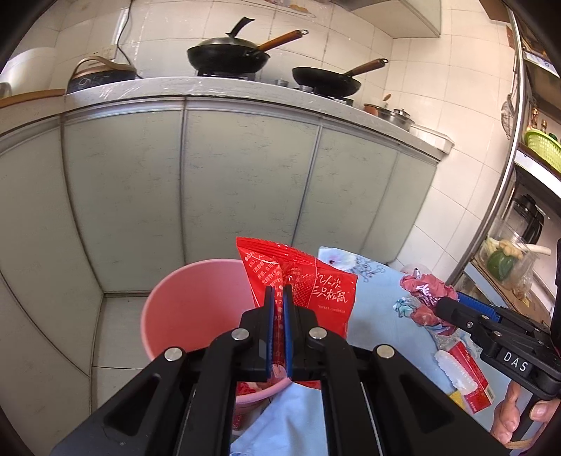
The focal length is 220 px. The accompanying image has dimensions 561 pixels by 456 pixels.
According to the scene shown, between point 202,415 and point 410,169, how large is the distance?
3.482 feet

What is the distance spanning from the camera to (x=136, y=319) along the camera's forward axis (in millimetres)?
637

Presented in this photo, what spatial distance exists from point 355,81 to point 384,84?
0.711m

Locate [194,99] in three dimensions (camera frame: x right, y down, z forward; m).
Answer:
(-0.212, -0.347, 0.432)

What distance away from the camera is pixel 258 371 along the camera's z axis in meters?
0.062

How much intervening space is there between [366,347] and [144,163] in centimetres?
63.4

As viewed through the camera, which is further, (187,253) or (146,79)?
(187,253)

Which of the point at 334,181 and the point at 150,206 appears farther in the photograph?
the point at 334,181

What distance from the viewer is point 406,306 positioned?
0.573ft

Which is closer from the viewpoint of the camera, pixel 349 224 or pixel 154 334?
pixel 154 334

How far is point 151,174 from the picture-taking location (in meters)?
0.499

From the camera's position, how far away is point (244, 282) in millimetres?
354

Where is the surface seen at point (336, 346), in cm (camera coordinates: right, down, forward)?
(2.1, 4.0, 7.0)

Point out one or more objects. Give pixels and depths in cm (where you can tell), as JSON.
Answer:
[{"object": "pink bin", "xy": [189, 301], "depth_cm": 33.1}, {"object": "metal shelf rack", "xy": [505, 175]}, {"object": "red snack wrapper", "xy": [309, 280], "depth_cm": 13.8}]

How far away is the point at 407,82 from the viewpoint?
3.009 ft

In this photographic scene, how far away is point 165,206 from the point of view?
56.7 cm

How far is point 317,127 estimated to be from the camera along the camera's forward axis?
58.8cm

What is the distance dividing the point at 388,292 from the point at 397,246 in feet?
3.066
